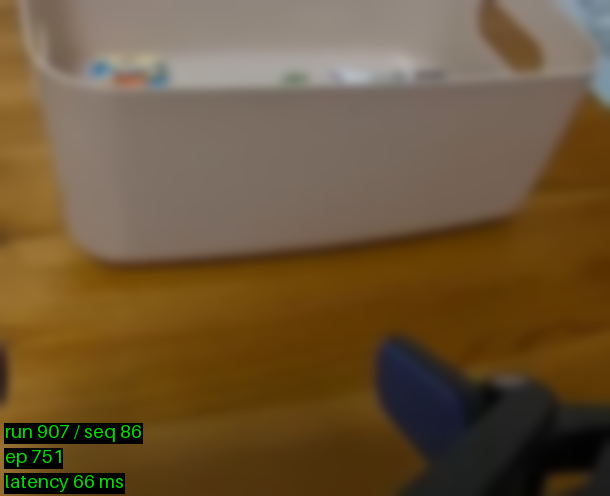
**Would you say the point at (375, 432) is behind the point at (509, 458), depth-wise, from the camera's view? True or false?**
true

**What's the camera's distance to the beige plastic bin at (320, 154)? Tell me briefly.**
Roughly 288 millimeters from the viewpoint.

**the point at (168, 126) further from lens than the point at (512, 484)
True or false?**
true

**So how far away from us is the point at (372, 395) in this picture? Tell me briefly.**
Approximately 306 millimeters.

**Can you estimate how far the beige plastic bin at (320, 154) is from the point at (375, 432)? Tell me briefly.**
I get 126 millimeters.

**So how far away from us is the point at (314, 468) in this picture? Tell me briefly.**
276 millimeters from the camera.

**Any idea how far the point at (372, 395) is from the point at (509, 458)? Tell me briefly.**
The distance is about 228 millimeters.

